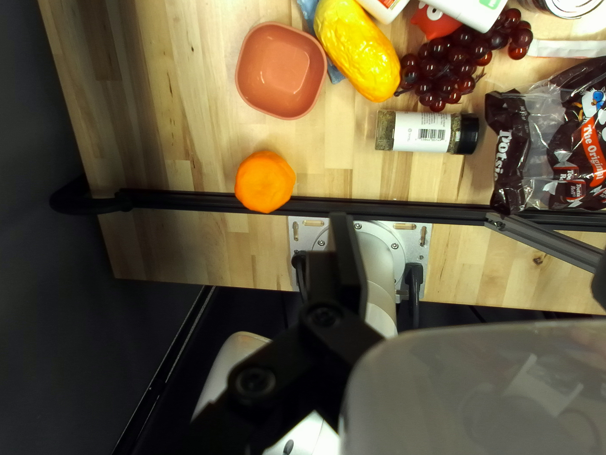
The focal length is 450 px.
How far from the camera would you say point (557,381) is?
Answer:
68 mm
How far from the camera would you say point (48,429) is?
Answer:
599 mm
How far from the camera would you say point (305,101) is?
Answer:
508 mm
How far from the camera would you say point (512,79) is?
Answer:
477 mm
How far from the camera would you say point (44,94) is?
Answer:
574 mm
